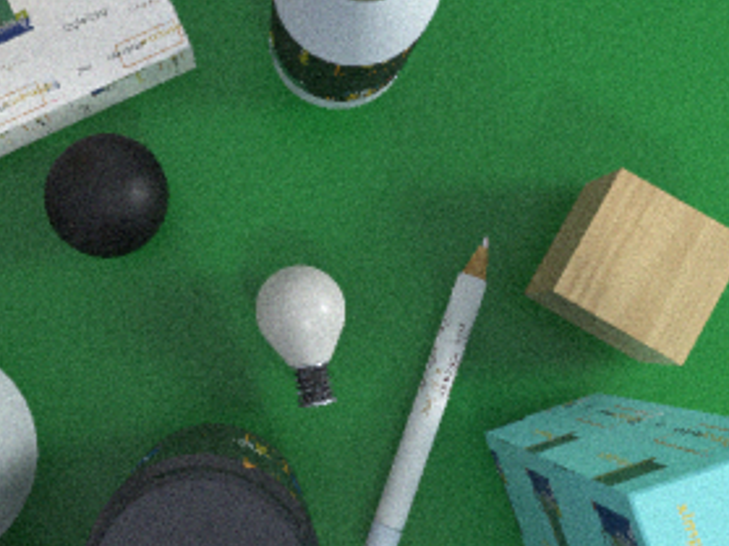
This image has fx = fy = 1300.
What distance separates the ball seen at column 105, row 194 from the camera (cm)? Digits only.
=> 41.6
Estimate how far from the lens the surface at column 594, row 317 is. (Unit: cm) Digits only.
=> 43.2
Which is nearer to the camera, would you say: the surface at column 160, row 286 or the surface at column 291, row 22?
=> surface at column 291, row 22
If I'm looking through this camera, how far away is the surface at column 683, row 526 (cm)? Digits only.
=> 29.5
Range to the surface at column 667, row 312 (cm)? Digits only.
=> 42.8
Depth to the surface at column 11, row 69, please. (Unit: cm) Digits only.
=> 42.1
